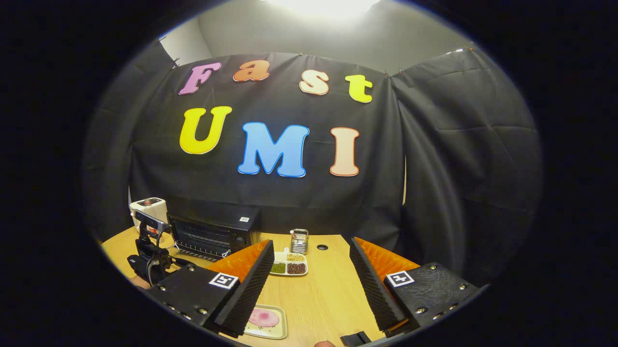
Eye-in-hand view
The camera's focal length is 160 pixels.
Q: please estimate depth for the spot at (x=250, y=171)
In inches, please.
A: 28.5 in
Q: Is it more than 20 in from the camera to the spot at (x=338, y=236)? Reply YES or NO.
A: YES
Q: Quick one: depth of the spot at (x=431, y=232) (inches)?
A: 23.6 in
Q: Length of the straight line joining the spot at (x=323, y=121) and the spot at (x=431, y=232) (inches)?
A: 35.9 in
Q: The spot at (x=354, y=126) and the spot at (x=326, y=242): which one is nearer to the camera?
A: The spot at (x=326, y=242)
Q: How much distance lies between the spot at (x=250, y=171) and the spot at (x=313, y=224), point to point (inches)?
A: 17.7 in
